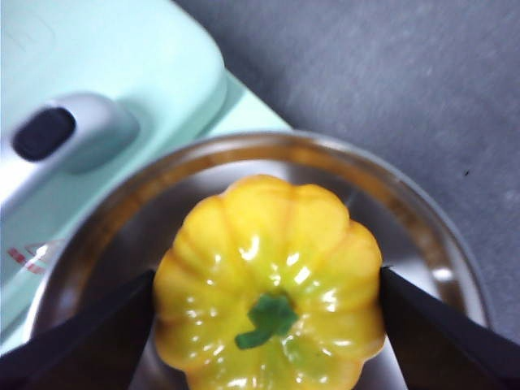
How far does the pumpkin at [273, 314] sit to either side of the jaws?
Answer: 0.1 cm to the right
